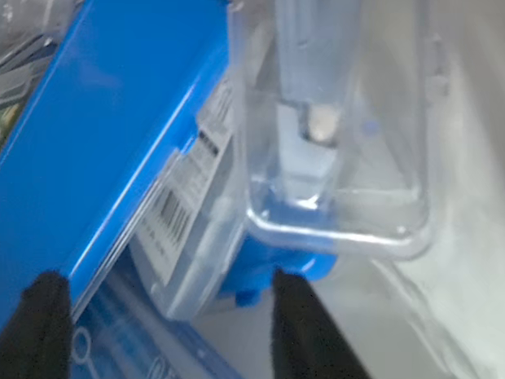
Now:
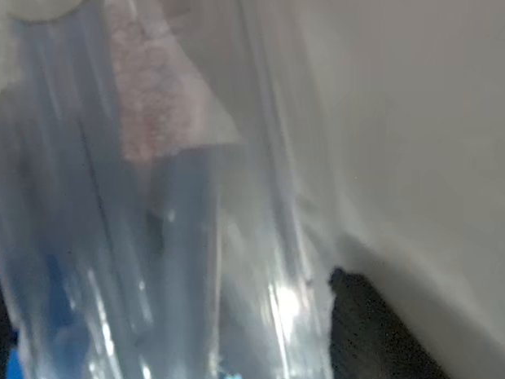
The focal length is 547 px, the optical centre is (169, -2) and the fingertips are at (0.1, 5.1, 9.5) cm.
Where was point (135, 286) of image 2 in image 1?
[306, 10]
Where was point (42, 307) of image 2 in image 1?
[256, 3]
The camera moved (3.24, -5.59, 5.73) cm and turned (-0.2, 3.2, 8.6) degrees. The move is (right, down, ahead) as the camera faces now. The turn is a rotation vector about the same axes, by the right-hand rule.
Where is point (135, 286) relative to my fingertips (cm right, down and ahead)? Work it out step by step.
Same point in image 1: (306, 10)
Lens distortion: small
With the camera's turn undone = (306, 10) rotated by (0.2, -3.2, -8.6) degrees = (274, -10)
Shift in y = -10 - 286 = -296 px
Pixels from centre = -10 - (-2) = -8 px
Depth = (focal length · move down - pixels from centre · move ahead) / shift = (547 · (-5.59) - (-8) · 5.73) / (-296) = (-3057.73 - (-45.84)) / (-296) = -3011.89 / (-296) = 10.2 cm
Right of the camera ≈ -0.6 cm
Down from the camera ≈ 5.0 cm
Offset = (right, down, depth) - fingertips = (-0.6, 5.0, 10.2) - (0.1, 5.1, 9.5) = (-0.7, -0.1, 0.7) cm
Would closing now pinch that exact spot? maybe
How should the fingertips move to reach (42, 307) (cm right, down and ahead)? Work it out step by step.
Same point in image 1: (256, 3)
Lens distortion: small
With the camera's turn undone = (256, 3) rotated by (0.2, -3.2, -8.6) degrees = (225, -10)
Shift in y = -10 - 307 = -317 px
Pixels from centre = -10 - (-2) = -8 px
Depth = (focal length · move down - pixels from centre · move ahead) / shift = (547 · (-5.59) - (-8) · 5.73) / (-317) = (-3057.73 - (-45.84)) / (-317) = -3011.89 / (-317) = 9.5 cm
Right of the camera ≈ -2.2 cm
Down from the camera ≈ 5.0 cm
Offset = (right, down, depth) - fingertips = (-2.2, 5.0, 9.5) - (0.1, 5.1, 9.5) = (-2.3, -0.1, 0.0) cm
Would closing now pinch that exact spot? maybe
